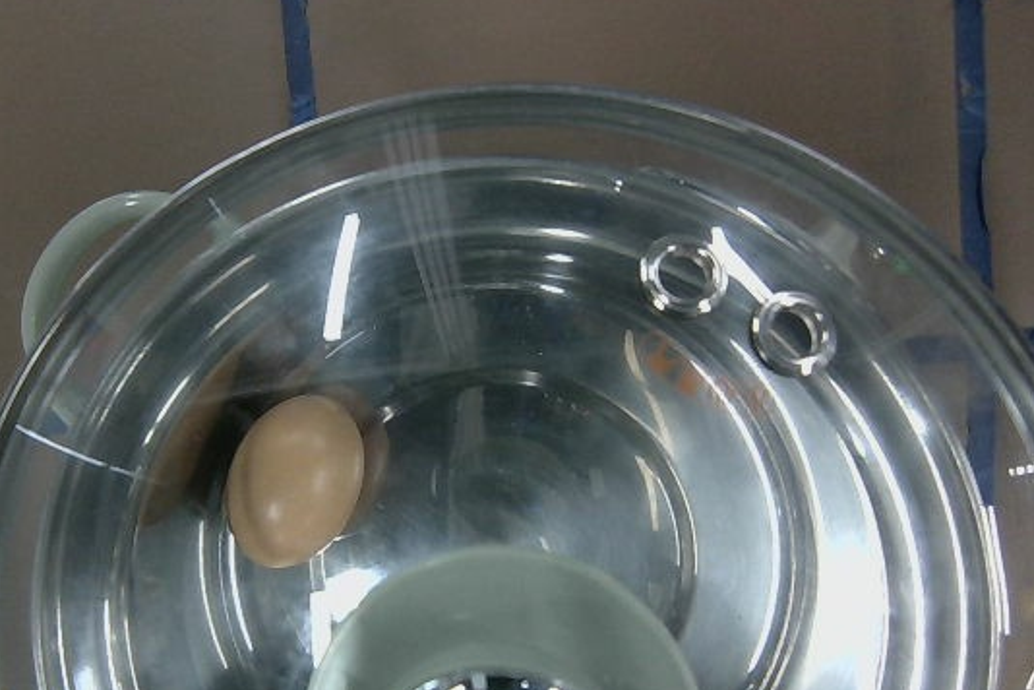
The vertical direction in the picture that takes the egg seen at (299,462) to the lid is up.
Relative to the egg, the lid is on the right in the image.
